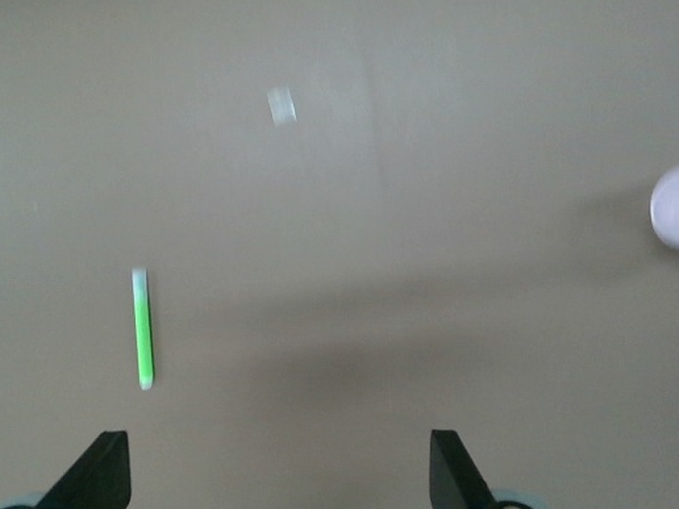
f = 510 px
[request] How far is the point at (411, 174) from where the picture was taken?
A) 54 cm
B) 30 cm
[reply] A)
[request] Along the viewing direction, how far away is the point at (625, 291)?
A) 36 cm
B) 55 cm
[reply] B)
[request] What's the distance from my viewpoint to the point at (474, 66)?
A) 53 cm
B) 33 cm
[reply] A)
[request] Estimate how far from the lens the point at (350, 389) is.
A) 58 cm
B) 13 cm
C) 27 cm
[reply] A)
